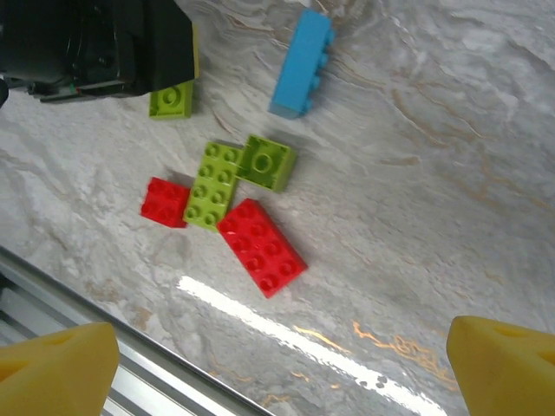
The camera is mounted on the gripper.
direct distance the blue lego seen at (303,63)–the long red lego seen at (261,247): 0.123 metres
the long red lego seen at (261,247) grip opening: 0.034 metres
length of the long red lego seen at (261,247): 0.063 metres
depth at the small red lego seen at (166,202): 0.253 metres
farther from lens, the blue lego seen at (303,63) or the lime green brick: The lime green brick
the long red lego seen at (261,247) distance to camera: 0.229 metres
